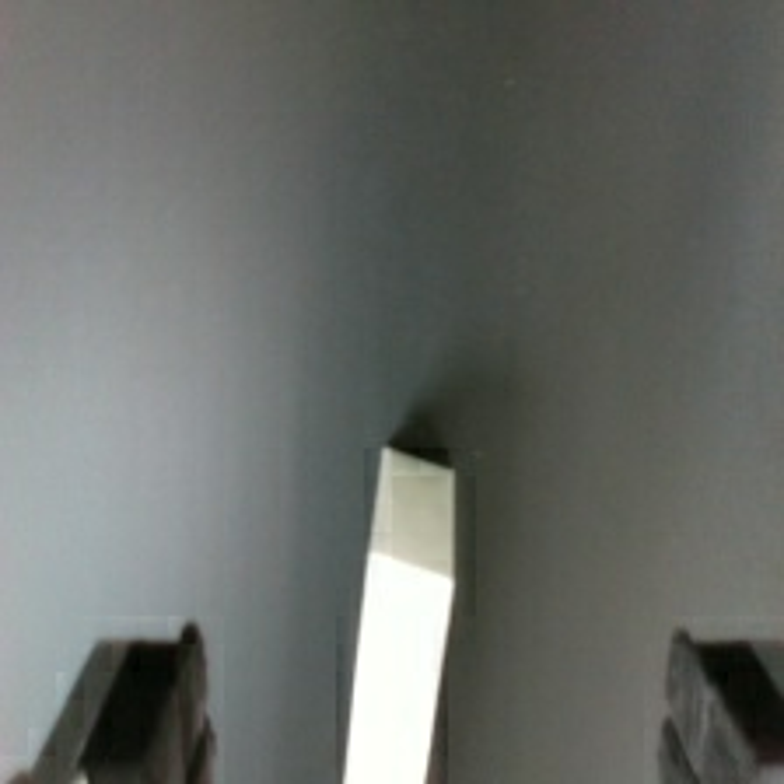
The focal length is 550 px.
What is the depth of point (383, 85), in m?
0.136
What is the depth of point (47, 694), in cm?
19.3
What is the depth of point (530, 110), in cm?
13.5
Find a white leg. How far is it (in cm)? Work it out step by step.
Position in the image: (411, 614)
Edges: (360, 615), (447, 624)
Apparent size = √((447 - 360)² + (624 - 615)²) = 87 px
Actual size ≈ 2.1 cm
Distance = focal length · actual size / apparent size = 550 · 2.1 / 87 = 13.3 cm
